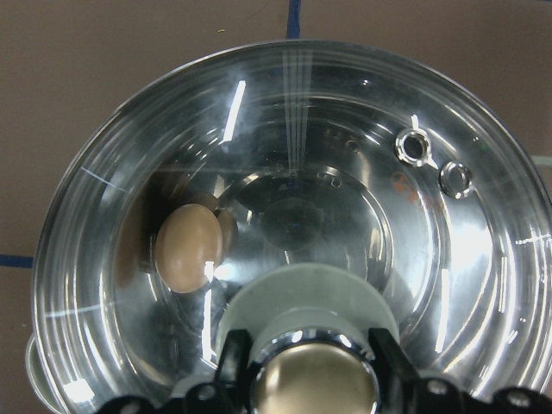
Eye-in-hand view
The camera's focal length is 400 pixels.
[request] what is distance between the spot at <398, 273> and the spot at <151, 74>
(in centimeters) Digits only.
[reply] 23.2
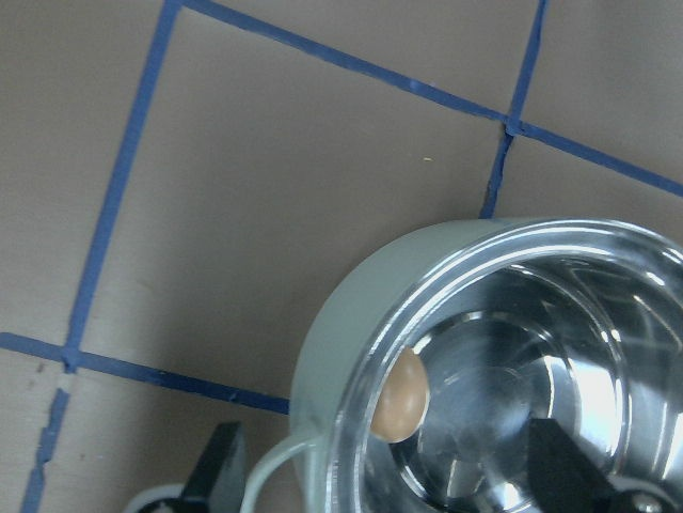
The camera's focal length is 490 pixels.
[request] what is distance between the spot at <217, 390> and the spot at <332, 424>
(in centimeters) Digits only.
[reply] 13.9
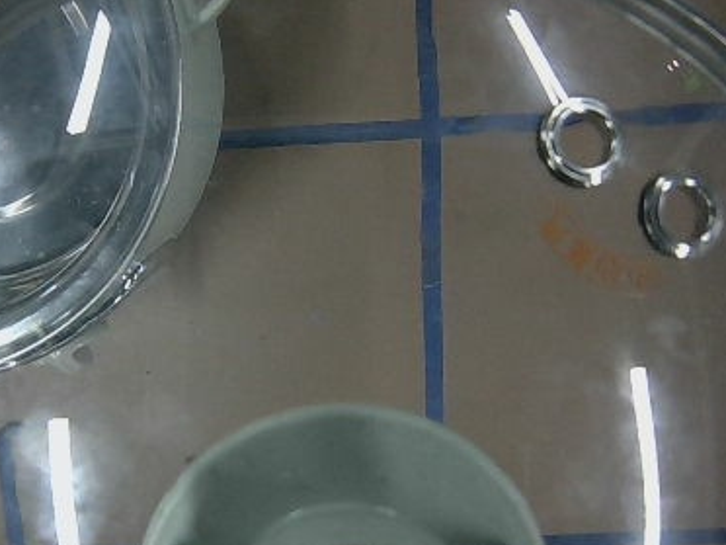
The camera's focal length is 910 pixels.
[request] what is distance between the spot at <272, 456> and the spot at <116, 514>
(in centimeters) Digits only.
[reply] 33.3
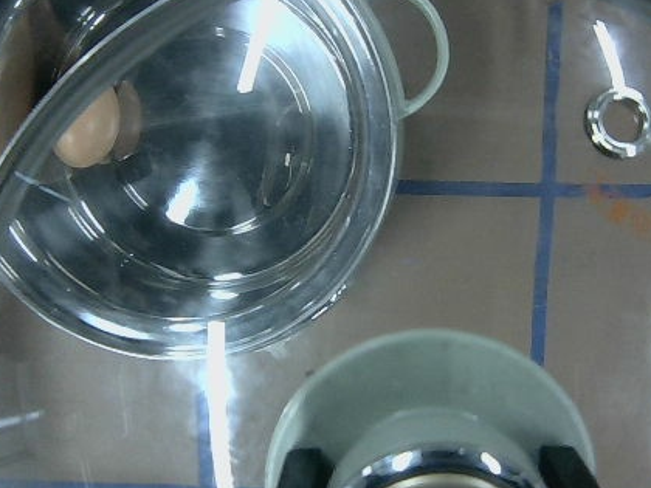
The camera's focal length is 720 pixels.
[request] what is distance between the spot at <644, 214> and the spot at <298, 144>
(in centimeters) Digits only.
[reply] 25.5
